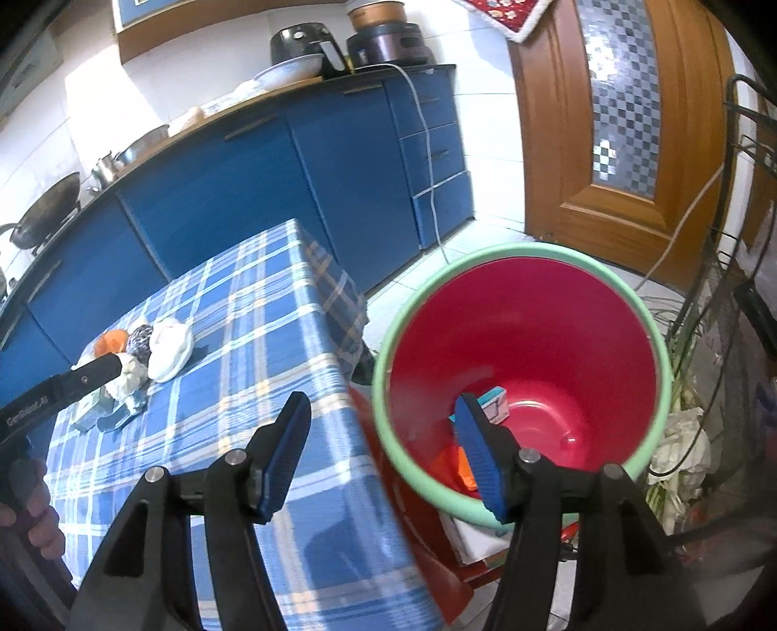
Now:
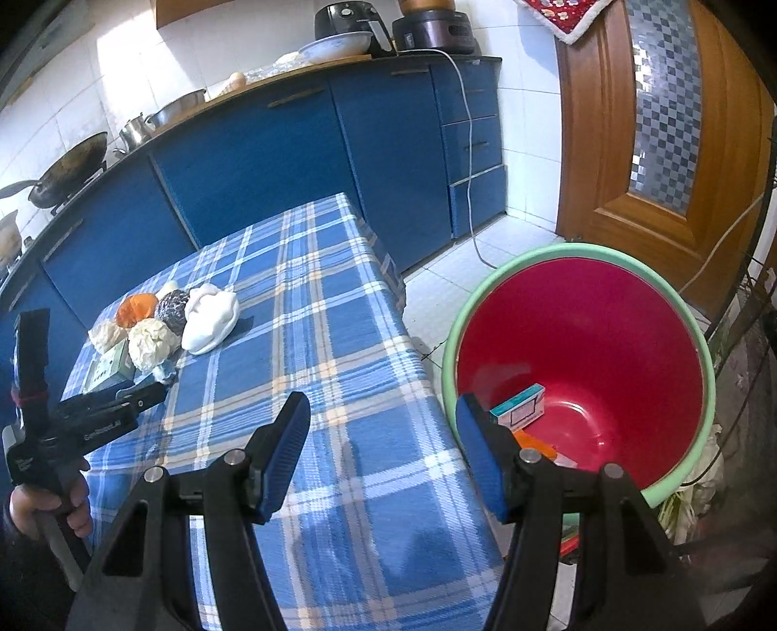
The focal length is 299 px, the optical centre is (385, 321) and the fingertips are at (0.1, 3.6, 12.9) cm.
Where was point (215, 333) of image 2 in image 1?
[174, 362]
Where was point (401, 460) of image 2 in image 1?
[316, 466]
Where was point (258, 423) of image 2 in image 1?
[208, 439]
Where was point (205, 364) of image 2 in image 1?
[169, 390]
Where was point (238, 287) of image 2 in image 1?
[197, 318]
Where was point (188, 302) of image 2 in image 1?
[152, 335]
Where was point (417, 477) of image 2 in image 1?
[329, 481]
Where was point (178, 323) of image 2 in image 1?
[146, 355]
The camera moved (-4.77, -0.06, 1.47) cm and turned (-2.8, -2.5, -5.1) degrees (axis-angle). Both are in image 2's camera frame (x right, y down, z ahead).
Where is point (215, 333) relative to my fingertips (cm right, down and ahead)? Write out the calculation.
Same point in image 1: (174, 362)
Lens distortion: too large to triangulate
Estimated depth ≈ 22.8 cm
Right of the camera ≈ -14.6 cm
Down from the camera ≈ 1.0 cm
Offset = (right, down, depth) - fingertips = (-14.6, 1.0, 22.8) - (0.1, 3.6, 12.9) = (-14.7, -2.6, 9.9) cm
Between the fingers? no
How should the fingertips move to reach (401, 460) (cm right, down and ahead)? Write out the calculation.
Same point in image 1: (316, 466)
Lens distortion: too large to triangulate
Estimated depth ≈ 14.5 cm
Right of the camera ≈ 0.9 cm
Down from the camera ≈ 7.3 cm
Offset = (right, down, depth) - fingertips = (0.9, 7.3, 14.5) - (0.1, 3.6, 12.9) = (0.8, 3.7, 1.6) cm
Between the fingers? no
